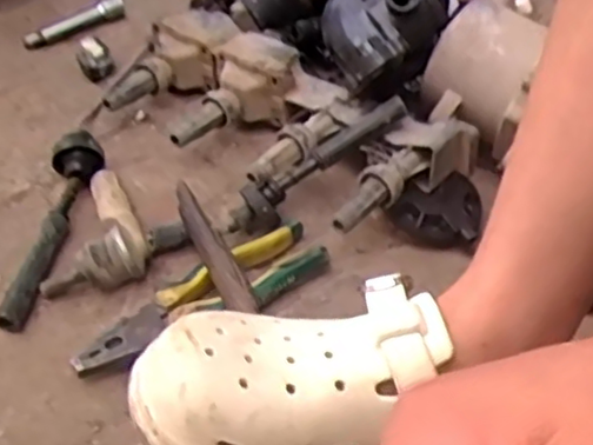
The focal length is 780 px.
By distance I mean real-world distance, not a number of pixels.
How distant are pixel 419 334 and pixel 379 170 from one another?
0.197m

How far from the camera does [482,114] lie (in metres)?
0.626

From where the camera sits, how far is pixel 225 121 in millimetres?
651

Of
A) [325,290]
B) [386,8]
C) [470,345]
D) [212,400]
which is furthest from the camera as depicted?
[386,8]

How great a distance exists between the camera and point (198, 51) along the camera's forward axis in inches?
27.27

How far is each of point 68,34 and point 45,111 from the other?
0.363 ft

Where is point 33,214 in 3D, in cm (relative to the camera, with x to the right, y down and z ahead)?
(-20.2, -0.6, 60.9)

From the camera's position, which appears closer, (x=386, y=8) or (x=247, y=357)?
(x=247, y=357)

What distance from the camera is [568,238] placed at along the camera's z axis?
37.6 cm

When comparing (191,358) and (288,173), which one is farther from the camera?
(288,173)

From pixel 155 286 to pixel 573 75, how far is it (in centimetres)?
32.7

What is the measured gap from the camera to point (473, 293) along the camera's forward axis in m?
0.410

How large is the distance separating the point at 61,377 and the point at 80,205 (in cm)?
14.4

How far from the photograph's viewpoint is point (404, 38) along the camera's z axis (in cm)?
61.3

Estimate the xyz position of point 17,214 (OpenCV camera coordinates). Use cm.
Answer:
(-21.5, -0.6, 60.8)

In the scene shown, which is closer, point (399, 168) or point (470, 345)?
point (470, 345)

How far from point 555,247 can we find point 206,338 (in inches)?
7.09

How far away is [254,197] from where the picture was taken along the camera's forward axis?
0.599 meters

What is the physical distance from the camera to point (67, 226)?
0.579 meters

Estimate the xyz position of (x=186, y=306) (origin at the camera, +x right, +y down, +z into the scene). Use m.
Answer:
(-0.075, 0.057, 0.536)

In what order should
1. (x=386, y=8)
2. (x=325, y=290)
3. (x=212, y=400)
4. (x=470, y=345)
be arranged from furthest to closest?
1. (x=386, y=8)
2. (x=325, y=290)
3. (x=470, y=345)
4. (x=212, y=400)

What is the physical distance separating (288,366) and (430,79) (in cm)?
34.0

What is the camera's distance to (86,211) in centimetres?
60.2
